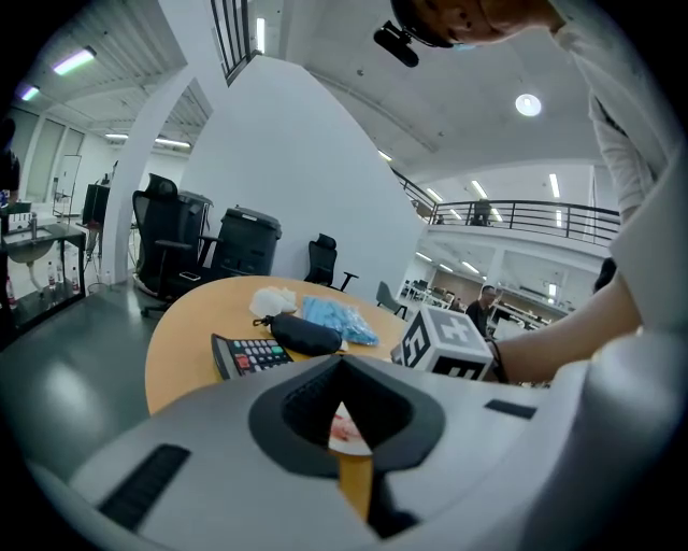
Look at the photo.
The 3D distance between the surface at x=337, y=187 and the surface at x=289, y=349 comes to 233 cm.
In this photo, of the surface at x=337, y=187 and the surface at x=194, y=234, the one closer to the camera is the surface at x=194, y=234.
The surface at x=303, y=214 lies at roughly 209 cm from the camera.
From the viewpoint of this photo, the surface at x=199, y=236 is 118 cm away.
